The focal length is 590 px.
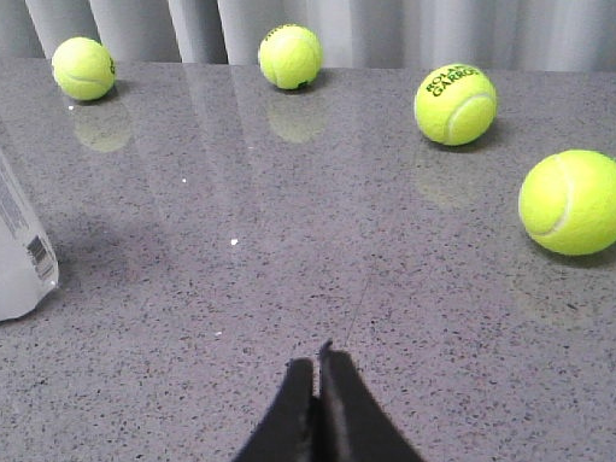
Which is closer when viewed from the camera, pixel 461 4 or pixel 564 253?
pixel 564 253

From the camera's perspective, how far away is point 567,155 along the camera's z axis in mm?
362

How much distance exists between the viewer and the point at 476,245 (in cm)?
39.3

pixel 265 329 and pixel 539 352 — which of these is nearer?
pixel 539 352

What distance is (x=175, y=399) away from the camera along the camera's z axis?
0.315 m

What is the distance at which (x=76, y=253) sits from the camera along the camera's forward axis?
0.437 meters

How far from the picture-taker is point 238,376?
32.3 cm

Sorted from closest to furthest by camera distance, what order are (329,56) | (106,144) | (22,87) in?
(106,144) → (329,56) → (22,87)

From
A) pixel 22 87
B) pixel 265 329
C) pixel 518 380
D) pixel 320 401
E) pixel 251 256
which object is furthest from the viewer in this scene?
pixel 22 87

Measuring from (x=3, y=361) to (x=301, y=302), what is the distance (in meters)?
0.180

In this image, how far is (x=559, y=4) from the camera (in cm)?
57.4

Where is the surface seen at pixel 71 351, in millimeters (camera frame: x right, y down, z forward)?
(-140, 72, 354)

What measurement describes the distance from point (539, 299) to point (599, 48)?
14.15 inches

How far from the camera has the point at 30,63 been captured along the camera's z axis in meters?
0.813

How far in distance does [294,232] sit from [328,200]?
4.6 centimetres

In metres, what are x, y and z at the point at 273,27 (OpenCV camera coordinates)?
(-0.041, -0.242, 0.708)

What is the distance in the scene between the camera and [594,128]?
0.504 metres

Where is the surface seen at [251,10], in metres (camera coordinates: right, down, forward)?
(-0.066, -0.256, 0.694)

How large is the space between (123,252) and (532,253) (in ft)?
0.929

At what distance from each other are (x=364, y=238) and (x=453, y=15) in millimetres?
320

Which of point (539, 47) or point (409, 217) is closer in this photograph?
point (409, 217)

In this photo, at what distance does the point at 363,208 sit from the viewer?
17.55 inches

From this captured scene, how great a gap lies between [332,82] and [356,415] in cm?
59.4
